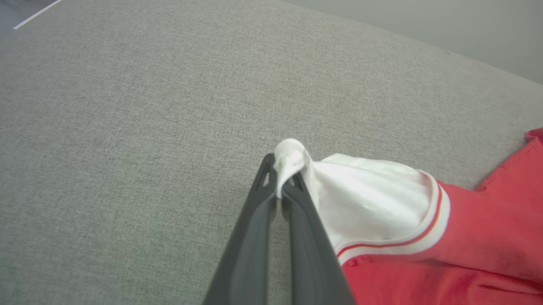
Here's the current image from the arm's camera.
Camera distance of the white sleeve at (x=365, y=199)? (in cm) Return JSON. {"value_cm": 11.1}
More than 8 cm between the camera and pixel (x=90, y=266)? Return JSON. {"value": true}
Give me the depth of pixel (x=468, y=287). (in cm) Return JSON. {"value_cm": 14.5}
